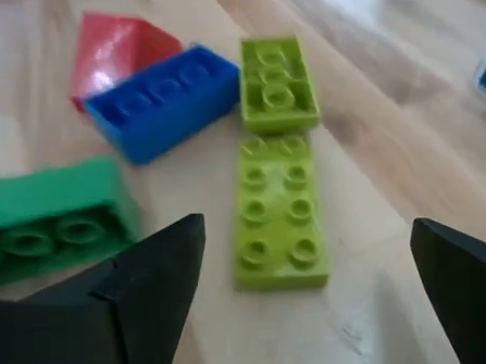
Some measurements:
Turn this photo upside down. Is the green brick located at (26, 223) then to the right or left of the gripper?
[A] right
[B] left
A
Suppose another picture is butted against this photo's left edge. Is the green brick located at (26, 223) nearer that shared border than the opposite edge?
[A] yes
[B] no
A
